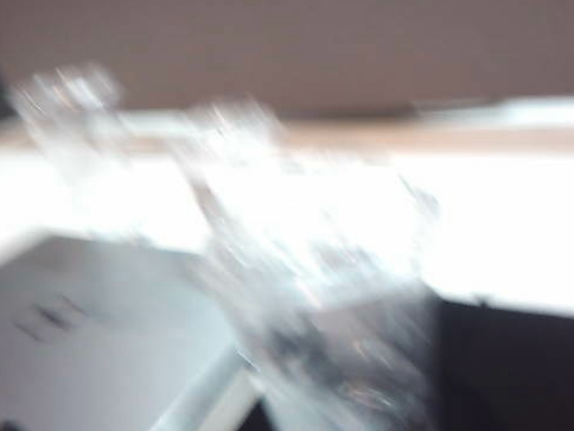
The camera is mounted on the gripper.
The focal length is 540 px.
Q1. What's farther from the viewpoint: the coffee cup at (333, 329) or point (517, 240)?
A1. point (517, 240)

Q2. What distance is point (193, 259) from the camera at?
A2. about 43.6 centimeters

Q3. Find the distance between point (50, 201) and the camera.
A3. about 70.1 centimeters

Q4. Between the coffee cup at (333, 329) and point (50, 201), how far is it?
A4. about 62.1 centimeters

Q5. Looking at this photo, would you say point (291, 134) is nearer to the camera than point (159, 262)?
A5. nope

